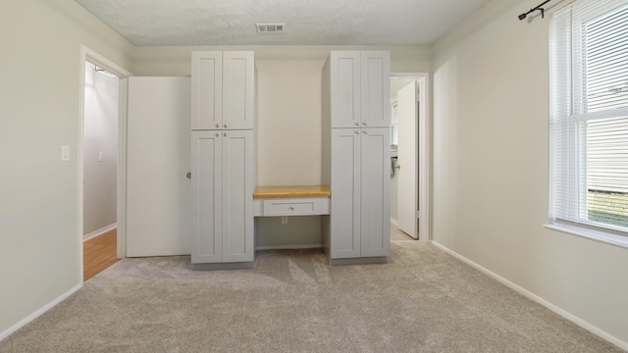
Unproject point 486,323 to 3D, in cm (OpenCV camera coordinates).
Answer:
(112, 95, 175)

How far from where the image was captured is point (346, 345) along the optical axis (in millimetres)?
1539

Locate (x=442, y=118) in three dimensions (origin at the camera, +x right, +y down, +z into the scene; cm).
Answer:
(149, -68, 314)

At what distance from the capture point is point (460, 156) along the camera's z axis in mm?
2844

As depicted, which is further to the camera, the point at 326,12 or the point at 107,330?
the point at 326,12

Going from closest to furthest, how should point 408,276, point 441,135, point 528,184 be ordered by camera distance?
point 528,184
point 408,276
point 441,135

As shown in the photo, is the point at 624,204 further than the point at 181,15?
No

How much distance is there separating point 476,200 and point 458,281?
0.80 meters

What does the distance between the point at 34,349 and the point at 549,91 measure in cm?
361

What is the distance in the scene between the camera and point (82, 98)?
2318mm

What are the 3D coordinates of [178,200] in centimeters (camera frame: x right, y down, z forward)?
(-152, 27, 302)

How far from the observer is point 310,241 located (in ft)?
10.9

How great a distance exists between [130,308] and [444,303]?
2.29 metres

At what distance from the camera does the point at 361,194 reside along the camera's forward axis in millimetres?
2736

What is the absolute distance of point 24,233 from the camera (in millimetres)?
1794

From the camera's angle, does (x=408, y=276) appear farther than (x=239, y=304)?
Yes

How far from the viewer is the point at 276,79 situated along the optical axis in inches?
127

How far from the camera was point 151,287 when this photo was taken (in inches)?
90.0

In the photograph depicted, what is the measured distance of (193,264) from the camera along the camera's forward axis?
2672 millimetres

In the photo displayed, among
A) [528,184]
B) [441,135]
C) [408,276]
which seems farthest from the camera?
[441,135]

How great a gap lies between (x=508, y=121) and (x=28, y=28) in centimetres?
360

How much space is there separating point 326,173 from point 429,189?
4.54 feet

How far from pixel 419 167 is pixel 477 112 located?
105 centimetres
